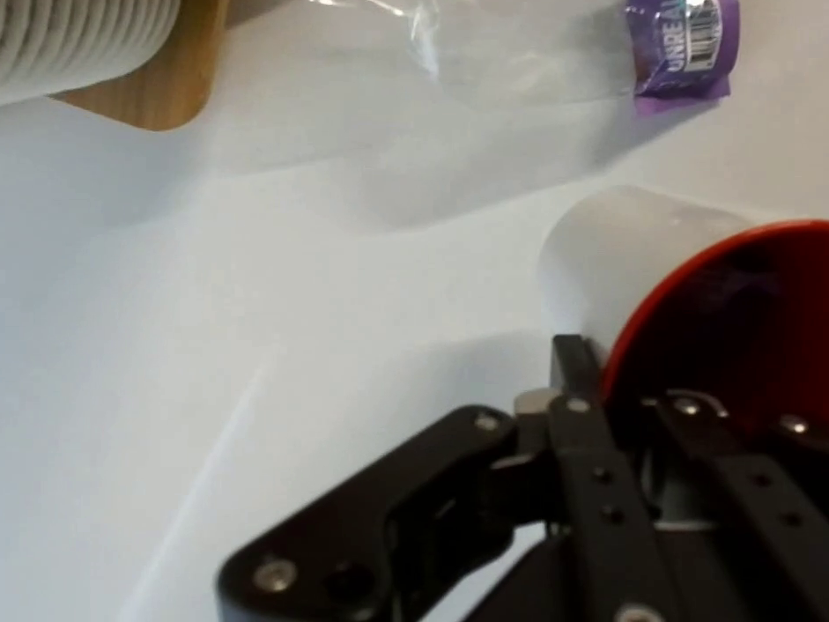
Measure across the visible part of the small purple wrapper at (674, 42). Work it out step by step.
Actual size ≈ 4.2 cm
Edge pixels: (632, 42), (739, 42)
Apparent size = 739 − 632 = 107 px
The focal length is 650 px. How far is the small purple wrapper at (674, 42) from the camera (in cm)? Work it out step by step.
Depth = focal length × actual size / apparent size = 650 × 4.2 / 107 = 25.5 cm
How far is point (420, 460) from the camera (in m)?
0.107
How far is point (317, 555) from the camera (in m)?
0.086
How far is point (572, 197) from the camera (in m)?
0.303
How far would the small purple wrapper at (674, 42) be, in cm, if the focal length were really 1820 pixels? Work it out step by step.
Depth = focal length × actual size / apparent size = 1820 × 4.2 / 107 = 71.4 cm
